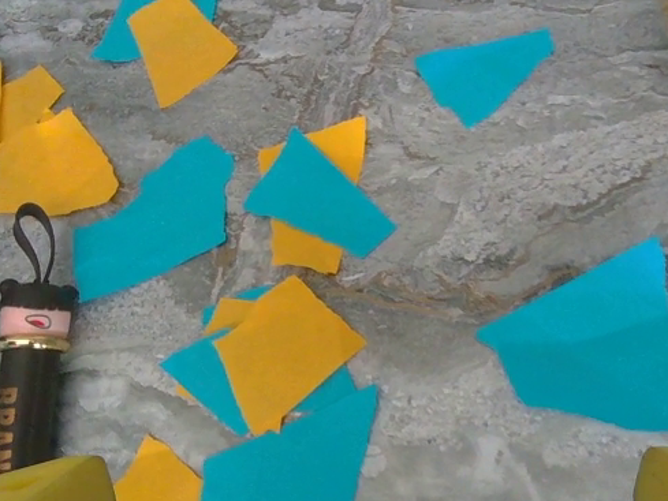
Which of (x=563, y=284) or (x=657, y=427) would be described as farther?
(x=563, y=284)

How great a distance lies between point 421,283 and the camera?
22.7 centimetres

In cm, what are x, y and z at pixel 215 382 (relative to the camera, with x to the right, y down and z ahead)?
(-5.1, 5.7, 23.0)

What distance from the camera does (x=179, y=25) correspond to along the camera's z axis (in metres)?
0.313

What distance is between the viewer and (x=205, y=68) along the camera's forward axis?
0.298m

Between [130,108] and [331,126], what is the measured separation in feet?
0.387

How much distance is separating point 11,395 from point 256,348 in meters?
0.103

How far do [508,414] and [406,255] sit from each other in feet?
0.256

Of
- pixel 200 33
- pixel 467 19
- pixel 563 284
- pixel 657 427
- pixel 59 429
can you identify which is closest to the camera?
pixel 657 427

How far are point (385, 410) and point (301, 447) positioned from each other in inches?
1.47

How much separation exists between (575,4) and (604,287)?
0.147m

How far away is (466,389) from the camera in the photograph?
206mm

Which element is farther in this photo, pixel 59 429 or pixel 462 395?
pixel 59 429

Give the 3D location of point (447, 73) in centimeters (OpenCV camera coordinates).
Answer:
(5.6, -8.6, 26.1)

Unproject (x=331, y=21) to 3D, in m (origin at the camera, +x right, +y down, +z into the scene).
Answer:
(-0.001, -0.122, 0.291)

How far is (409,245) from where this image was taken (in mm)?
234

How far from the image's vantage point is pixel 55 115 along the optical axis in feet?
1.018

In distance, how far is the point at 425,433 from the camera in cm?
20.4

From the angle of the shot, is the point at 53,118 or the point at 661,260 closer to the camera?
the point at 661,260

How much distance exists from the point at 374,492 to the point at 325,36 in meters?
0.225

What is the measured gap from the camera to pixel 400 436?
206 mm

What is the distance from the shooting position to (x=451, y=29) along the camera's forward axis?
271mm

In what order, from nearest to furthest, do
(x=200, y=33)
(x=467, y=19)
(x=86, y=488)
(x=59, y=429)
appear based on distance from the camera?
(x=86, y=488) → (x=59, y=429) → (x=467, y=19) → (x=200, y=33)
